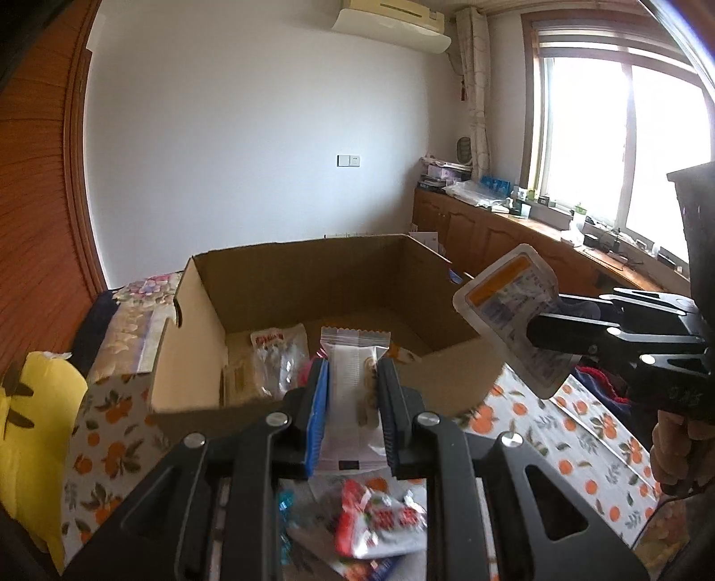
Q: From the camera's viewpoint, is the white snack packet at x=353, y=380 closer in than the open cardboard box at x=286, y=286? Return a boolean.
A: True
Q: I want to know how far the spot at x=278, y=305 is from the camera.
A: It's roughly 36.7 cm from the lens.
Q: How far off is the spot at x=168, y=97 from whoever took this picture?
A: Somewhere near 107.9 cm.
